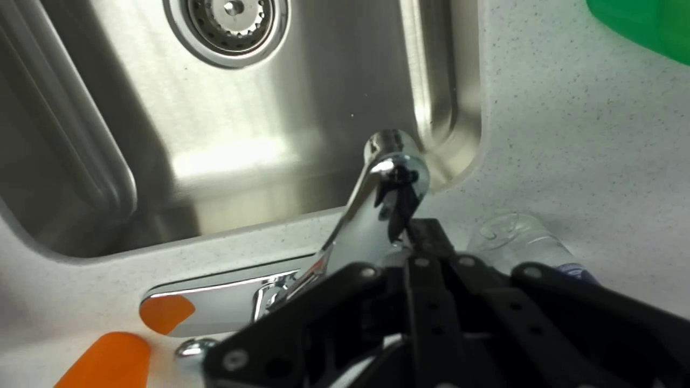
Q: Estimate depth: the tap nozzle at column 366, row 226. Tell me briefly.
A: 169 mm or so.
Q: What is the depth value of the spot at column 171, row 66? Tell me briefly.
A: Close to 412 mm.
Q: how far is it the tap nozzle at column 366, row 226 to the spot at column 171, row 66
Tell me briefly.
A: Around 343 mm, point to point.
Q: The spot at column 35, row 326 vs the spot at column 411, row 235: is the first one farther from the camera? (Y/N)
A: Y
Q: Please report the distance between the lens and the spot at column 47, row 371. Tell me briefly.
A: It's about 391 mm away.
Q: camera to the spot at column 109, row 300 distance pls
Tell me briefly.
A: That's 353 mm.
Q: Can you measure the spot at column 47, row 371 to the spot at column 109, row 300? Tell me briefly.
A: Approximately 122 mm.
